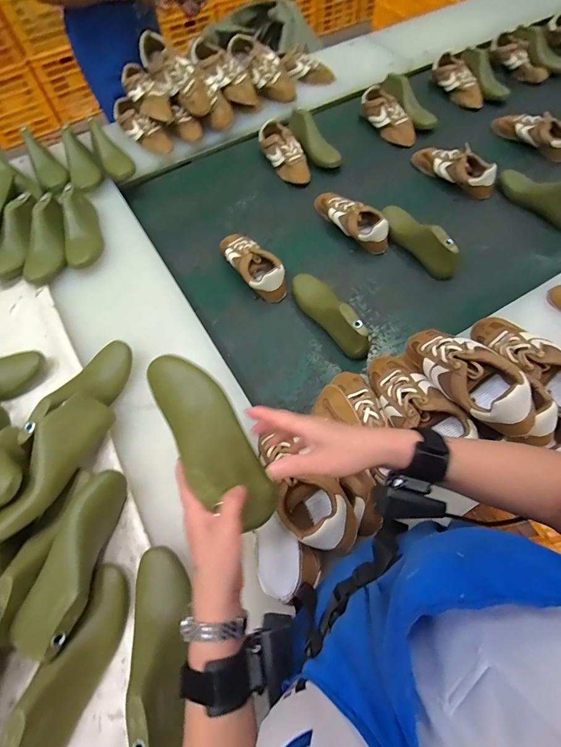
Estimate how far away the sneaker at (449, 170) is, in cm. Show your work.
Edge pixels: (414, 152), (492, 192)
Real size across the line of sight ~ 22.6 cm
Size in pixels = sqrt((492 - 414)**2 + (192 - 152)**2) = 88 px
Focal length ~ 360 px
Depth = focal length * real size / size in pixels = 360 * 22.6 / 88 = 92.5 cm
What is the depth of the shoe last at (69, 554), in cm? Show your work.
Edge pixels: (118, 472), (29, 658)
Real size across the line of sight ~ 28.5 cm
Size in pixels = sqrt((118 - 29)**2 + (658 - 472)**2) = 206 px
Depth = focal length * real size / size in pixels = 360 * 28.5 / 206 = 49.8 cm
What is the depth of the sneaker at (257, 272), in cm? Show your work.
Edge pixels: (226, 236), (286, 296)
Real size across the line of sight ~ 18.7 cm
Size in pixels = sqrt((286 - 226)**2 + (296 - 236)**2) = 85 px
Depth = focal length * real size / size in pixels = 360 * 18.7 / 85 = 79.2 cm
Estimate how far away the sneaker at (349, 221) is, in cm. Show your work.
Edge pixels: (319, 195), (388, 246)
Real size across the line of sight ~ 20.4 cm
Size in pixels = sqrt((388 - 319)**2 + (246 - 195)**2) = 86 px
Depth = focal length * real size / size in pixels = 360 * 20.4 / 86 = 85.4 cm
